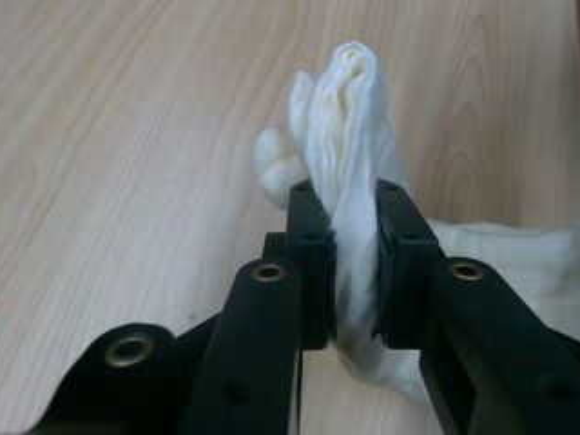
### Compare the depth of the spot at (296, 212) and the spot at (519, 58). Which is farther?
spot at (519, 58)

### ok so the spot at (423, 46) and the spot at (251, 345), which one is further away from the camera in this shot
spot at (423, 46)

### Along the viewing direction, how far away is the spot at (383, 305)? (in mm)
87

